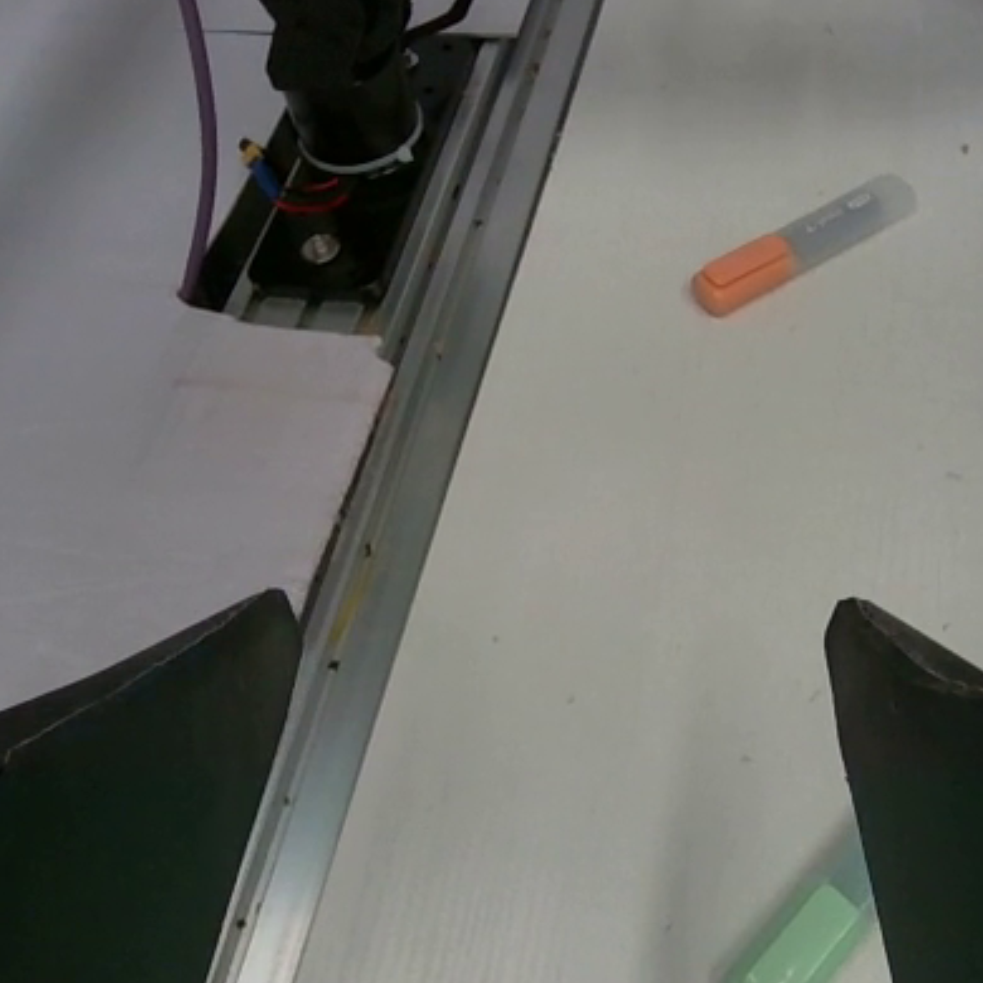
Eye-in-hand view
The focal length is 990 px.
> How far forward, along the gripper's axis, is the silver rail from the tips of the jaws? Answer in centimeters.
20.1 cm.
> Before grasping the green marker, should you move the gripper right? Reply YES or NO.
YES.
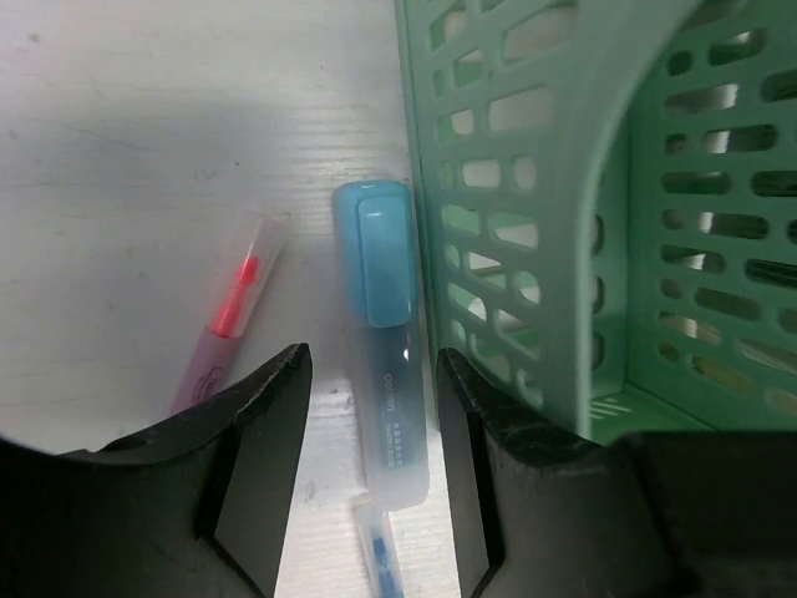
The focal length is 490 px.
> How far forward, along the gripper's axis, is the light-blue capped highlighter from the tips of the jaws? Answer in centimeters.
1.8 cm.
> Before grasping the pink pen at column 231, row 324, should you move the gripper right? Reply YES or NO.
NO.
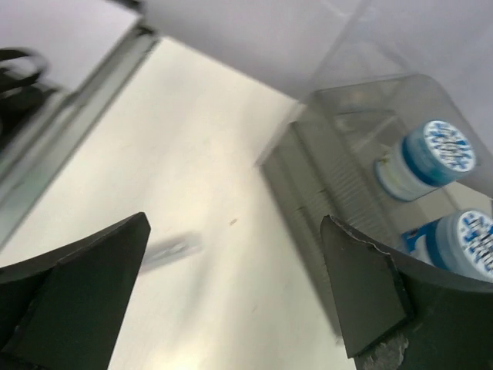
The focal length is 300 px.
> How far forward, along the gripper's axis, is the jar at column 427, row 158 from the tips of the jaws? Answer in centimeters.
11.8 cm.
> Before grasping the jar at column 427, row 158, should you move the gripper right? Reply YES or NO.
YES.
